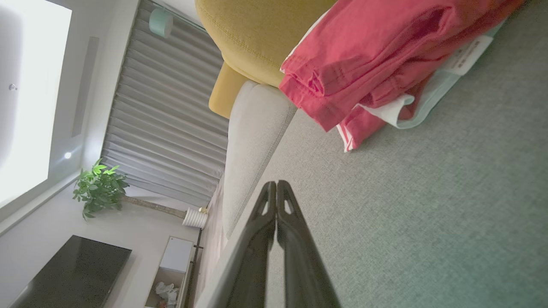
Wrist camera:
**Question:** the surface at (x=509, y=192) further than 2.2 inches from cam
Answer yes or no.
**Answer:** yes

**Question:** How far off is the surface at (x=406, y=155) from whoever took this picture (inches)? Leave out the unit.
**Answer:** 6.1

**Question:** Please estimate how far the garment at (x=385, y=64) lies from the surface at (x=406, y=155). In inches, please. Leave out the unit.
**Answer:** 2.6

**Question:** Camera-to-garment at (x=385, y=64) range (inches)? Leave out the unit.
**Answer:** 5.3

